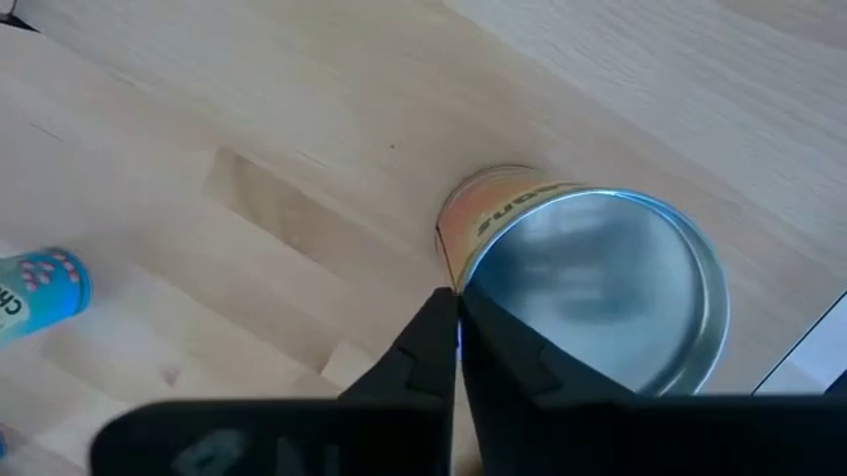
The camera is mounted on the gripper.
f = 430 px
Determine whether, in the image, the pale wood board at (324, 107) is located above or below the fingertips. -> Above.
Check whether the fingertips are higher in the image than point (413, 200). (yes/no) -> No.
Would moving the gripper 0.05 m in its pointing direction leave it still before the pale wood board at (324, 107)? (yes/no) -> Yes.
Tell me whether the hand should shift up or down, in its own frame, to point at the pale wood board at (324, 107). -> Up.
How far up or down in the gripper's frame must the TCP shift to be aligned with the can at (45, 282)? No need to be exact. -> Down: 0.11 m.
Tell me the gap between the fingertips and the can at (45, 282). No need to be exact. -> 0.41 m.
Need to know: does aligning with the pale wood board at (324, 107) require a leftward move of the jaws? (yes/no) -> Yes.
